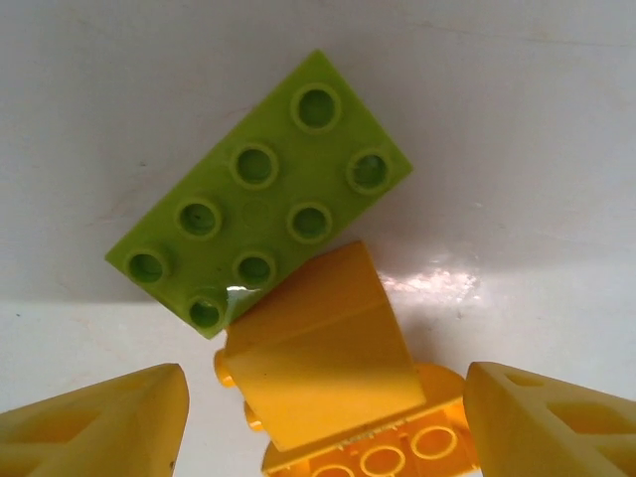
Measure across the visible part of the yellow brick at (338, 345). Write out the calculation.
Real size ≈ 3.8 cm
Edges: (239, 389), (395, 321)
Size in pixels = √((395 − 239)² + (389 − 321)²) = 170 px
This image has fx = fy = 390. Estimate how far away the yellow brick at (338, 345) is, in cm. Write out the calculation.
Depth = focal length × real size / size in pixels = 390 × 3.8 / 170 = 8.7 cm
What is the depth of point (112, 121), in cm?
9.1
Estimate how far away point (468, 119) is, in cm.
9.8
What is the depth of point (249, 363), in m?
0.084
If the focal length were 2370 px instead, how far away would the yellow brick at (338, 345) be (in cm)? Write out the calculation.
Depth = focal length × real size / size in pixels = 2370 × 3.8 / 170 = 53.0 cm
